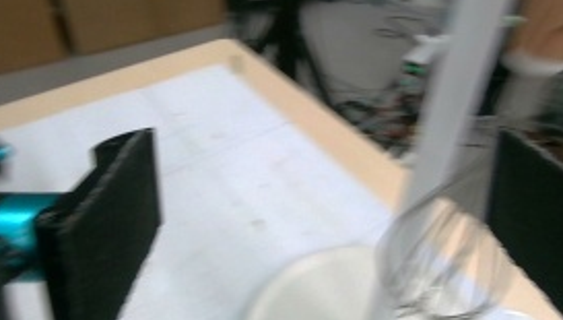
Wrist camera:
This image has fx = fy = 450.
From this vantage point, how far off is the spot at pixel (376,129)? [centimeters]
151.7 cm.
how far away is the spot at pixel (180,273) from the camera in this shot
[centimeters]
42.2 cm.
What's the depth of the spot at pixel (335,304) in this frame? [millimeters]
383 mm.
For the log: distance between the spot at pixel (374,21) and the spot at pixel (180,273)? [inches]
79.4 in.
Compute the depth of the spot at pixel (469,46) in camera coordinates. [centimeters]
16.8 cm.
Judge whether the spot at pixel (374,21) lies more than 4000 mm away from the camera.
No.
